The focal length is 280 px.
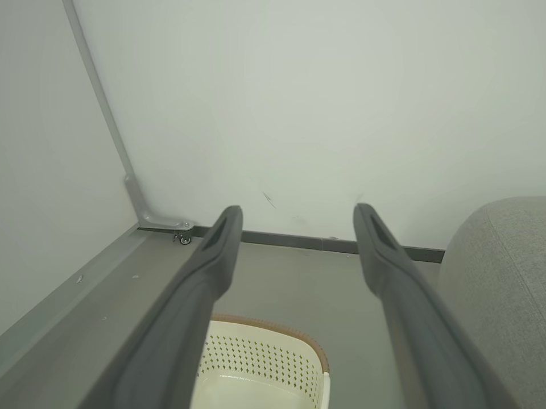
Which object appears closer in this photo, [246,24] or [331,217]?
[246,24]

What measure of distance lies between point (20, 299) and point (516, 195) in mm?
1295

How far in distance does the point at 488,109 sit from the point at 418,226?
34.1 cm

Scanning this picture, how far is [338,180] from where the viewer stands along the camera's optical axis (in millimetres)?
819

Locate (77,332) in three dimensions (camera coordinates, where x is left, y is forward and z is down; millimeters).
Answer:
(549, 768, 359)

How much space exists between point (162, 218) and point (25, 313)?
0.500 metres

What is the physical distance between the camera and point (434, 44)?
594mm

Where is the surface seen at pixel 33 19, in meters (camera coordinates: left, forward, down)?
(0.626, 0.764, -0.487)

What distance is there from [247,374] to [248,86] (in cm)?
71.3

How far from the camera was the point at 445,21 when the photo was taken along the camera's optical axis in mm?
569

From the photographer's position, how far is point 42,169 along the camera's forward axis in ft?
2.563

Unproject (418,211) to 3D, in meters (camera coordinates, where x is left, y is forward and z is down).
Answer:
(-0.413, 0.784, 0.019)

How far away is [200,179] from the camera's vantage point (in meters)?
0.985

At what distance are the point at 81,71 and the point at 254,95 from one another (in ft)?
1.832

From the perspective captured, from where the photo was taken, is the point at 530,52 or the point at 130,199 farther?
the point at 130,199

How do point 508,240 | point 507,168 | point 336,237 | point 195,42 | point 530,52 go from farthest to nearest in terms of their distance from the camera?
point 336,237 > point 195,42 > point 507,168 > point 530,52 > point 508,240

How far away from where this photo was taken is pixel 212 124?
34.18 inches

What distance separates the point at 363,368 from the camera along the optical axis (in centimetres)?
59.6

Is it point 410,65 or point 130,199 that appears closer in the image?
point 410,65

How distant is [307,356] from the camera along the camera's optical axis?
0.491m

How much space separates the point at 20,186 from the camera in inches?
28.55

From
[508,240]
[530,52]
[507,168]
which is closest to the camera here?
[508,240]

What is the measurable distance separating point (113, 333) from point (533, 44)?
1177mm
